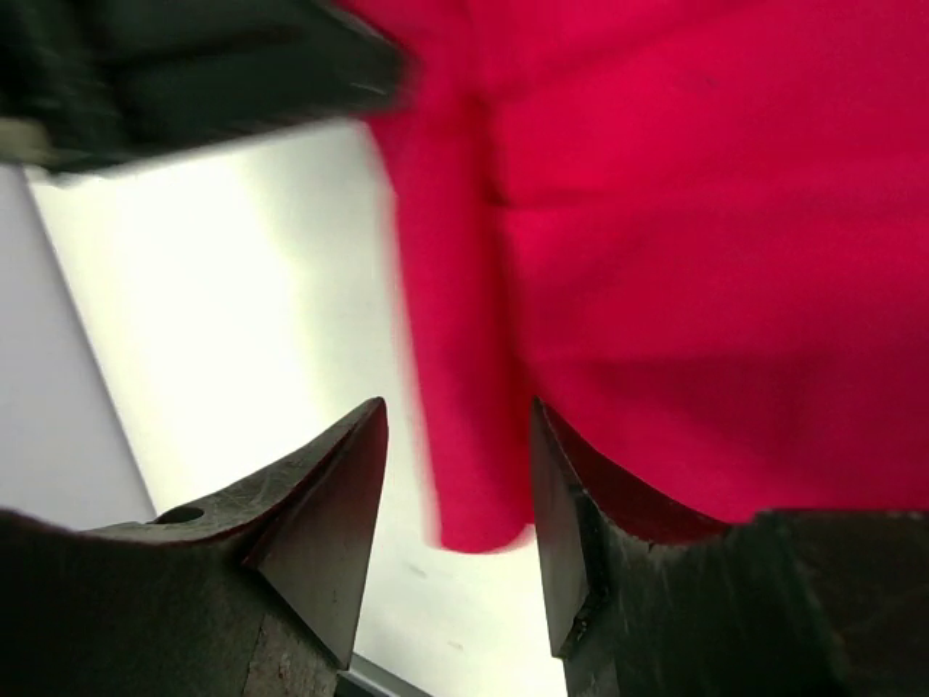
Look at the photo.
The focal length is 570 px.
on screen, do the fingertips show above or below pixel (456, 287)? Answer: below
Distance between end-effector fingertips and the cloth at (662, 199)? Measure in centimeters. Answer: 7.5 cm
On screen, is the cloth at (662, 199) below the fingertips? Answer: no
